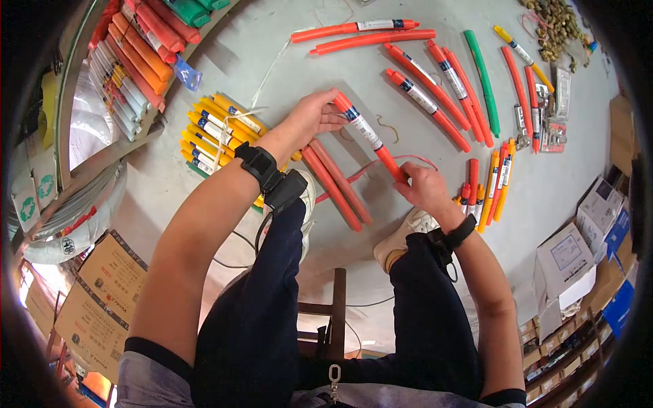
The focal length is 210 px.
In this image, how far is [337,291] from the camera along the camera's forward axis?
546 mm

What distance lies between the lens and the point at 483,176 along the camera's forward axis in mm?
413

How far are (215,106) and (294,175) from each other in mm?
248

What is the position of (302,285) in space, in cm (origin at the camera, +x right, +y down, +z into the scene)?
(-9.3, 27.4, 68.1)

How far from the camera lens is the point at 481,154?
38.8cm

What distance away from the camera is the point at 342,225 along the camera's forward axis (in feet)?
1.731

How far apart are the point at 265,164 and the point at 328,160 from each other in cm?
19.0

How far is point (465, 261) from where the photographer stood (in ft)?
0.902

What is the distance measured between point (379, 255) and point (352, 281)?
160 mm

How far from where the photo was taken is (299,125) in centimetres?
26.5

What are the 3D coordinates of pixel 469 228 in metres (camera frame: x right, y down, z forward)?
(0.227, 0.036, 0.284)

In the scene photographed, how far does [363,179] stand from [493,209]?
0.380 meters

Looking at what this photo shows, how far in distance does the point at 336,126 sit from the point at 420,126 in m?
0.173

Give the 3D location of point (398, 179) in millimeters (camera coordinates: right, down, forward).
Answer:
(131, -50, 378)

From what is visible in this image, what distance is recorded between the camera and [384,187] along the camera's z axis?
1.485 feet

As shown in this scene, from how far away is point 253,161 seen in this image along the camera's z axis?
0.230 metres

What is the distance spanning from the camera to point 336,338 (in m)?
0.436
